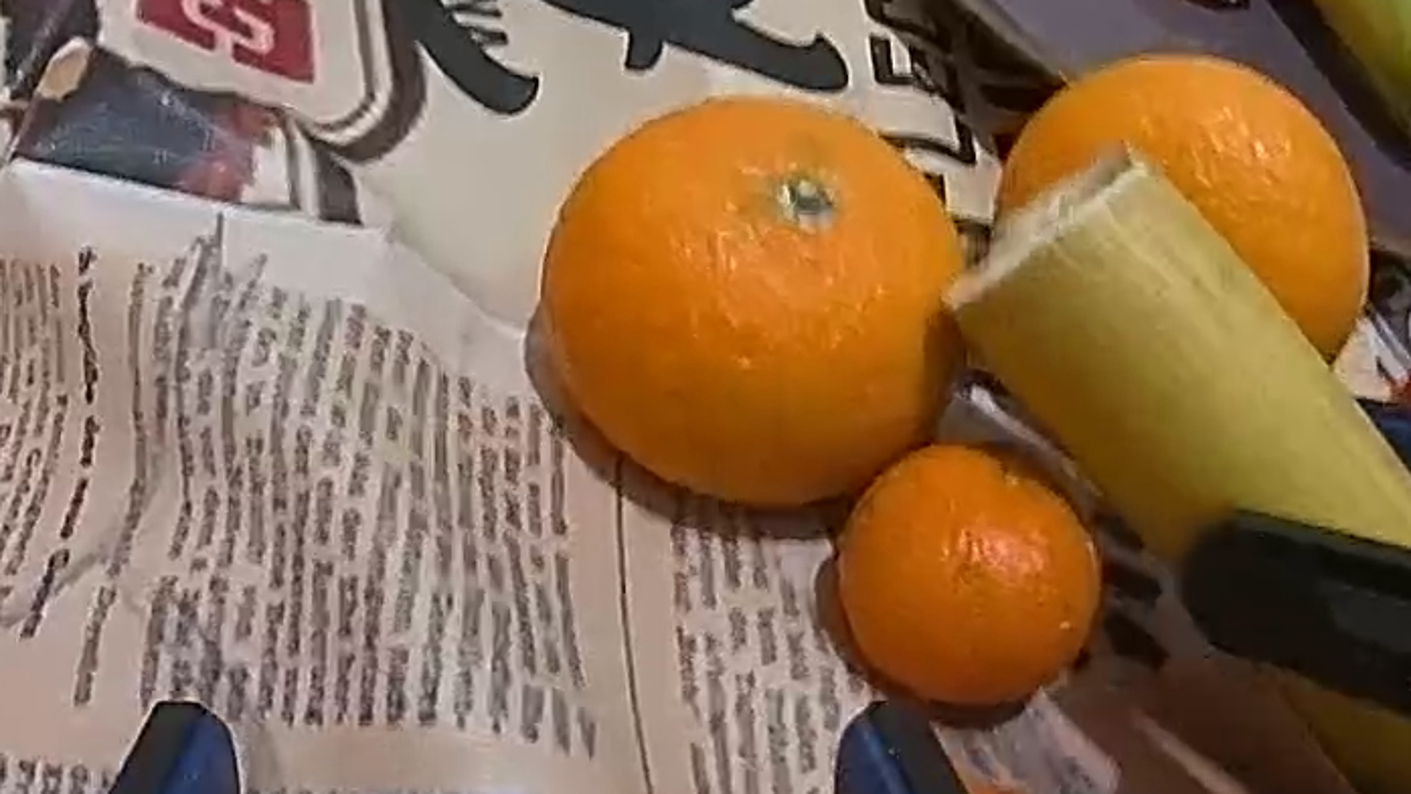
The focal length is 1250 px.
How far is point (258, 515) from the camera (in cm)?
15.5
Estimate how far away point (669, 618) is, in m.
0.170
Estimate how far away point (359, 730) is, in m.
0.138
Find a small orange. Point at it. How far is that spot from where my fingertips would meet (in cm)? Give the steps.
Where the fingertips would meet: at (541, 733), depth ≈ 13.1 cm
Small orange: at (968, 574), depth ≈ 15.4 cm
Forward = object depth - fingertip depth = 15.4 - 13.1 = 2.3 cm
Right of the fingertips ≈ 5.5 cm
Down from the fingertips ≈ -1.3 cm
Straight-line distance = √(forward² + right² + down²) = √(2.3² + 5.5² + (-1.3)²) = 6.1 cm
